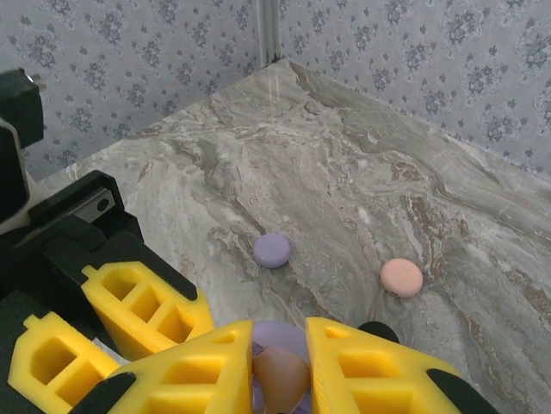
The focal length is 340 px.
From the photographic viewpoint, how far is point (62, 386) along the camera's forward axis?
0.306ft

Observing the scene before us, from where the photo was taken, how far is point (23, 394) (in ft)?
0.291

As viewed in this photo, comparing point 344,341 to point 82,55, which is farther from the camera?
point 82,55

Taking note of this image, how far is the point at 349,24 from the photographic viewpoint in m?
0.652

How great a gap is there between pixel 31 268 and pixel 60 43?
579 mm

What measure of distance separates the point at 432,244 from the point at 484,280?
2.89 inches

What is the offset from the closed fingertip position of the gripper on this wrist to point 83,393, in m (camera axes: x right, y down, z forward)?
(-0.058, 0.019, 0.005)

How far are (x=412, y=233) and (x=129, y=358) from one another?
41.8 centimetres

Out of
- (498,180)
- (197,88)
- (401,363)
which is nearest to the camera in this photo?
(401,363)

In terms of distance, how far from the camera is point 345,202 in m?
0.510

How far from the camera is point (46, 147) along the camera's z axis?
0.611 metres

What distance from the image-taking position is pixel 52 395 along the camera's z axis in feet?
0.296

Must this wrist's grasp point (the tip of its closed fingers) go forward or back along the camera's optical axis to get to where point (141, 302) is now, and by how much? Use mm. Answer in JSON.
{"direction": "forward", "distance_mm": 23}

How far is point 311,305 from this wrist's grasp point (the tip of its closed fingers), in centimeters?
32.6

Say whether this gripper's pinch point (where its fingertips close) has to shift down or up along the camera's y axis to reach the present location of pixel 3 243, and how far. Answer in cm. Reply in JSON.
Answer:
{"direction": "up", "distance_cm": 2.3}

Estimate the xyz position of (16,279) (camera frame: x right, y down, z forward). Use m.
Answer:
(-0.089, 0.025, 0.113)

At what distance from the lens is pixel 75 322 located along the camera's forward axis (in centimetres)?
13.2

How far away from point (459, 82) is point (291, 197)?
34.6 cm

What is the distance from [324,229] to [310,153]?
16.3cm

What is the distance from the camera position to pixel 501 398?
0.334 metres

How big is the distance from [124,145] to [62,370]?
58.7 cm

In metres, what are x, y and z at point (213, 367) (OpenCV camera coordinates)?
(-0.014, 0.034, 0.071)

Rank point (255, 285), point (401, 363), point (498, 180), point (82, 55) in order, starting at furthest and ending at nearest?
point (82, 55), point (498, 180), point (255, 285), point (401, 363)

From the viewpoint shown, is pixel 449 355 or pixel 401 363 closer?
pixel 401 363

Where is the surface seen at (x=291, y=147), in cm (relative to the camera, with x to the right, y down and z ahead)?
(2.5, -10.5, 59.8)

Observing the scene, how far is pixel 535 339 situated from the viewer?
0.368 m

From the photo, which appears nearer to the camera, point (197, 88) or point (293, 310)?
point (293, 310)
